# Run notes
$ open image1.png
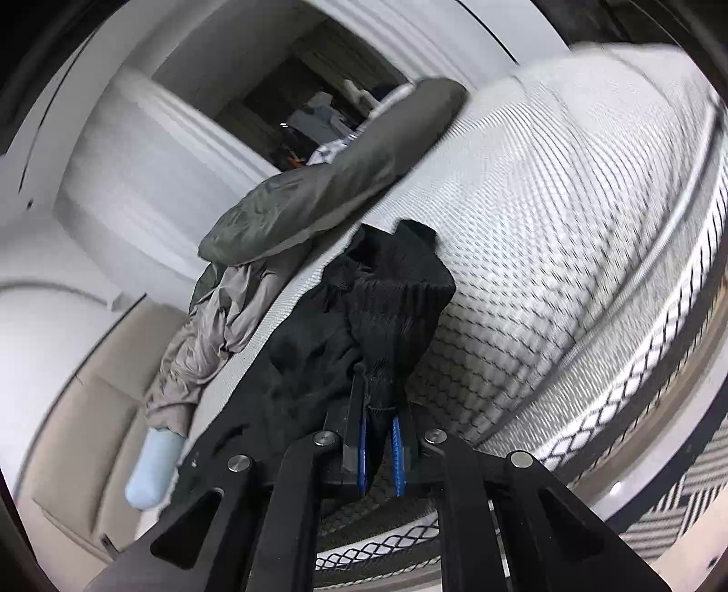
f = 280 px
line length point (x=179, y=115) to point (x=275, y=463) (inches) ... 89
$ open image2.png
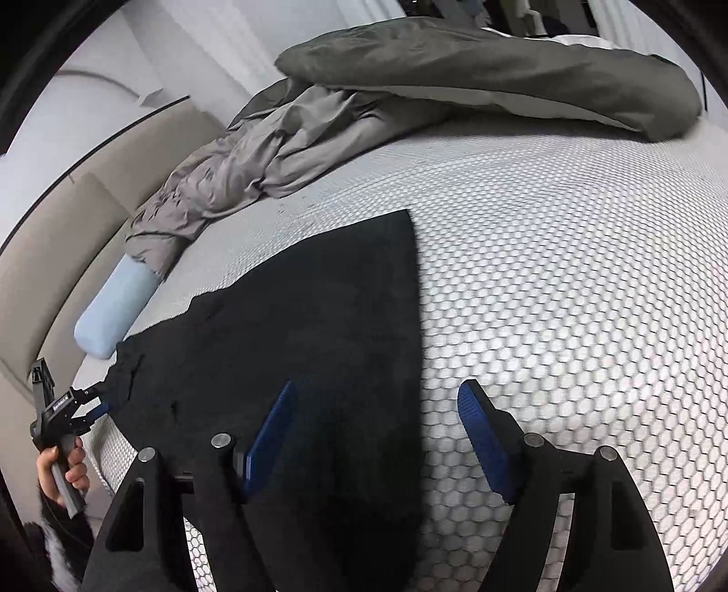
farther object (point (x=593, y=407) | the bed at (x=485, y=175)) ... bed at (x=485, y=175)
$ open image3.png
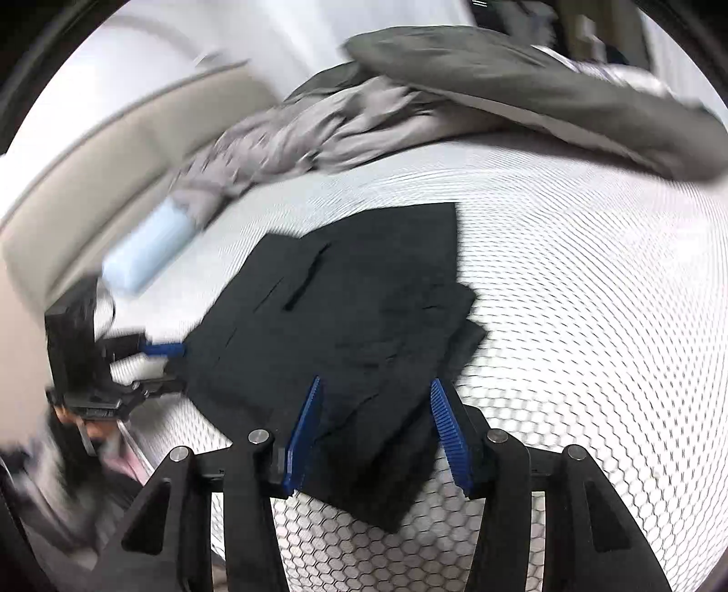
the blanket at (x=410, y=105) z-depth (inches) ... 20
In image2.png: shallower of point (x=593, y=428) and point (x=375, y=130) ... point (x=593, y=428)
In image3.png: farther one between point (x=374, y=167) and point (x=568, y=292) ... point (x=374, y=167)
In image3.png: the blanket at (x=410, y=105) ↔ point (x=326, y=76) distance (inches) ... 22
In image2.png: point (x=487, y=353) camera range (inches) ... 6
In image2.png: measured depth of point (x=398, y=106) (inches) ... 19
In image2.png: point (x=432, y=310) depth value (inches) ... 8
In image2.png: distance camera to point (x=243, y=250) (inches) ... 19
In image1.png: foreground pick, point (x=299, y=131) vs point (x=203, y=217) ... point (x=203, y=217)
